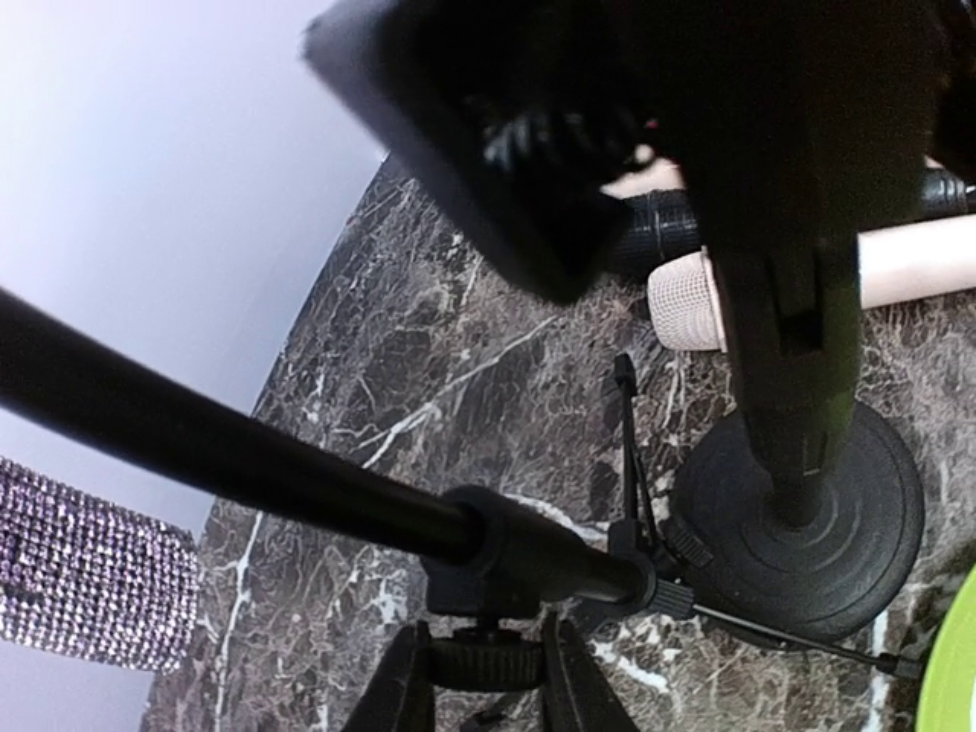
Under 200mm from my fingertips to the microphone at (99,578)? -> Yes
